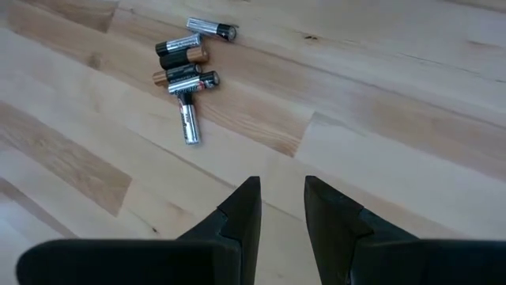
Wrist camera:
Still short of the black-and-copper battery located at x=195, y=55 after the jaws advance 0.3 meters straight ahead?
nope
Still short of the black-and-silver battery located at x=222, y=31 after the jaws advance 0.075 meters straight ahead?
yep
Sideways move to line up with the black-and-copper battery located at x=195, y=55, please. Give it in m. Count left as positive.
+0.069
Relative to my gripper, is the black-and-silver battery located at x=222, y=31 on the left or the right?
left
How much should the hand move up or down, in its own frame, to line up with the black-and-silver battery located at x=222, y=31, in m? Use signs: + is down.
-0.072
